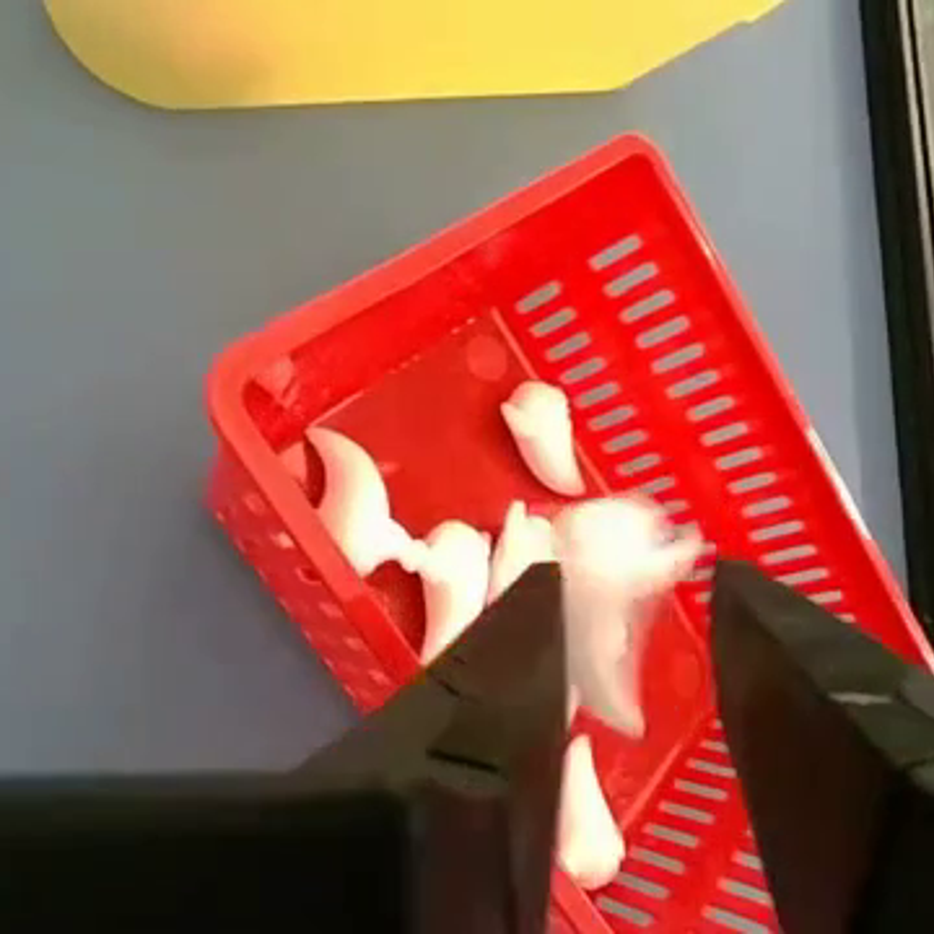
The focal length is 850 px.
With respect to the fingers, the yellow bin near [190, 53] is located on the left.
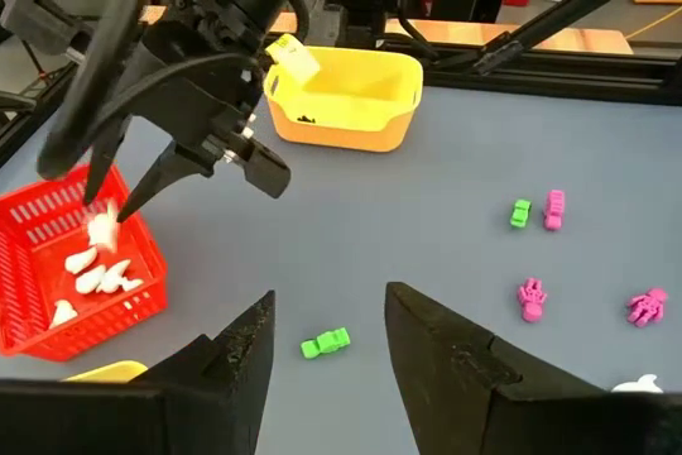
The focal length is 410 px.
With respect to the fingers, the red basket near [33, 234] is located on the left.
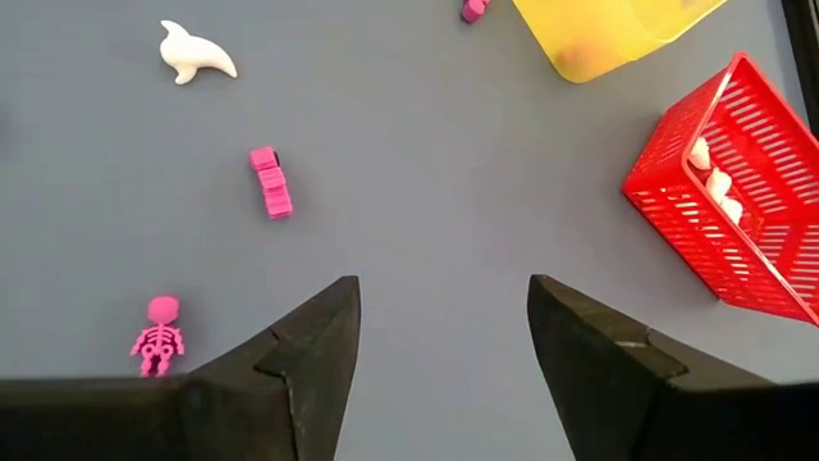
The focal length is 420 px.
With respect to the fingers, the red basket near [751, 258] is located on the right.
